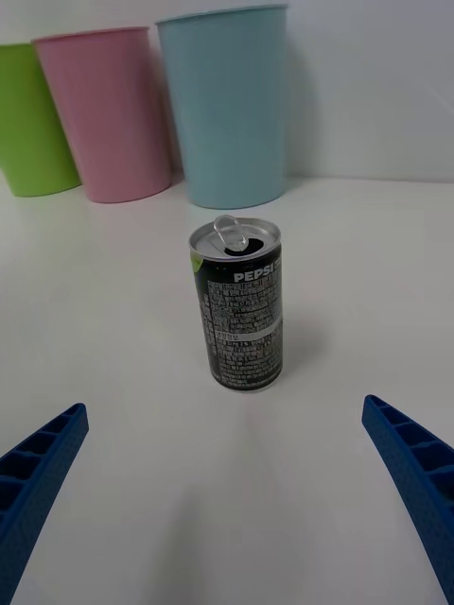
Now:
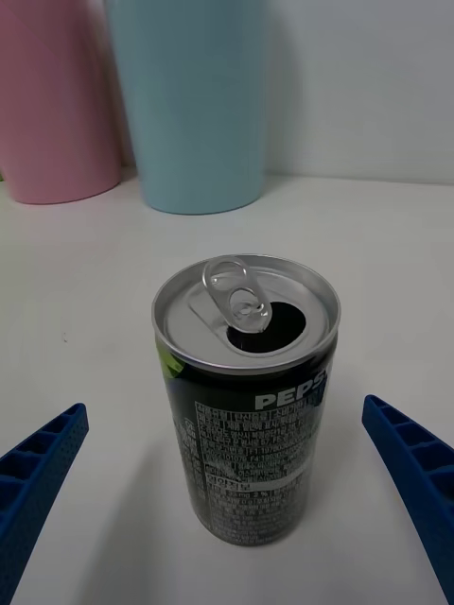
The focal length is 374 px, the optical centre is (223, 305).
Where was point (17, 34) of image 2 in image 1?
[100, 78]
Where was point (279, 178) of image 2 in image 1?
[300, 179]
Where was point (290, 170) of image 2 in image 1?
[310, 173]
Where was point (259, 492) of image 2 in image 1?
[243, 342]
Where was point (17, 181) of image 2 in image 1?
[92, 185]
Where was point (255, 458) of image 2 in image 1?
[238, 314]
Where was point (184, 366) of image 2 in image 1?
[203, 260]
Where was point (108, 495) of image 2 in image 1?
[162, 368]
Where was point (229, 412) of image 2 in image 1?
[223, 284]
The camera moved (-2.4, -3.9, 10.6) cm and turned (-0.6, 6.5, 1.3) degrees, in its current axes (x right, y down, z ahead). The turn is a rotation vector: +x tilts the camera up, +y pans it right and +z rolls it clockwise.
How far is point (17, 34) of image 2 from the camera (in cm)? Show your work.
In image 1: (100, 78)
Lens distortion: too large to triangulate
Depth by eye: about 35.6 cm
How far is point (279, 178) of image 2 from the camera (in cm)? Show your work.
In image 1: (300, 179)
Lens distortion: small
Corrected for the turn = (300, 179) rotated by (0.6, -6.5, -1.3) degrees = (254, 175)
Parallax in x = 254 - 279 = -25 px
Pixels from centre = 254 - 223 = 31 px
Depth = (focal length * move right - pixels from centre * move ahead) / parallax = (374 * (-2.4) - 31 * 10.6) / (-25) = (-897.6 - 328.6) / (-25) = -1226.2 / (-25) = 49.0 cm
